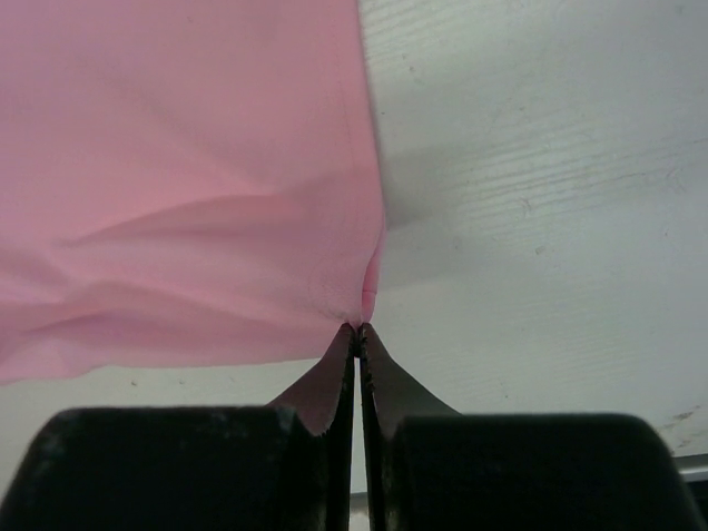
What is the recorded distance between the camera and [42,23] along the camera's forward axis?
0.611ft

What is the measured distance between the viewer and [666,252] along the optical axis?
0.639 ft

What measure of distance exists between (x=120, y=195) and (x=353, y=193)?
114mm

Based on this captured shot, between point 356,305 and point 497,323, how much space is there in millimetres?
72

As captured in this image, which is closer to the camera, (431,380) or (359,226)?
(359,226)

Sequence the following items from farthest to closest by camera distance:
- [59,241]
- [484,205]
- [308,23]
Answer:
[59,241], [484,205], [308,23]

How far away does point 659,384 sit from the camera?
0.223 metres

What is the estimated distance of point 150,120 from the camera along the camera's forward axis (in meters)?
0.198

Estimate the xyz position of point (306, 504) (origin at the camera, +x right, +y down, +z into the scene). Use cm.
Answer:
(-0.5, 2.6, 4.7)

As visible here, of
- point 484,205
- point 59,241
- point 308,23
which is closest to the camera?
point 308,23

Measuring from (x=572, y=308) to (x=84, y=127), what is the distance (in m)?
0.247

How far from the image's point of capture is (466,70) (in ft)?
0.576

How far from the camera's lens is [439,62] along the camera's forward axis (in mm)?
176

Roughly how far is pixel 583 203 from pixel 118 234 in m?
0.222

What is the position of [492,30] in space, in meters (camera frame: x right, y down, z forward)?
(0.054, -0.091, 0.169)

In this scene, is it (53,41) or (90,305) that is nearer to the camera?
(53,41)

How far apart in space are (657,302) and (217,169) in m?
0.217

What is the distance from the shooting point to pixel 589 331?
216mm

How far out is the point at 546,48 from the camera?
0.169 m

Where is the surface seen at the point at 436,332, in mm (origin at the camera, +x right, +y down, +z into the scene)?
(43, 35, 227)

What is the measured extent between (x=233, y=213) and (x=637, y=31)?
18.2cm

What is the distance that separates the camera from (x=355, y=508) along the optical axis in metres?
0.104
